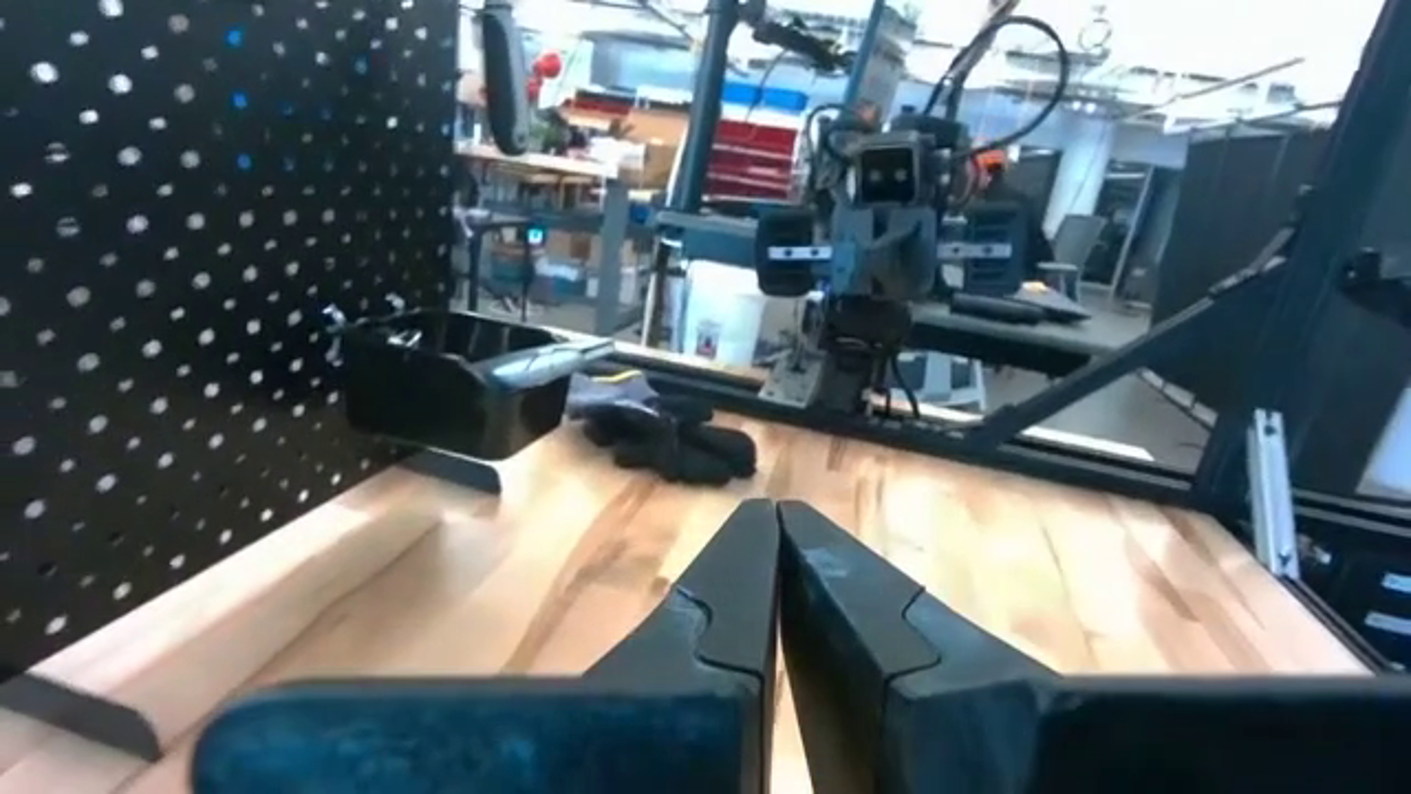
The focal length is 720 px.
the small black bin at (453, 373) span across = 12cm.
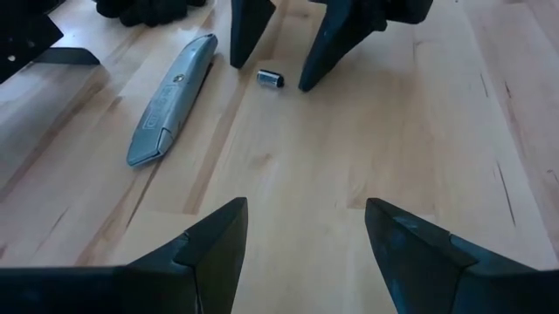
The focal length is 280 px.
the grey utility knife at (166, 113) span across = 3cm.
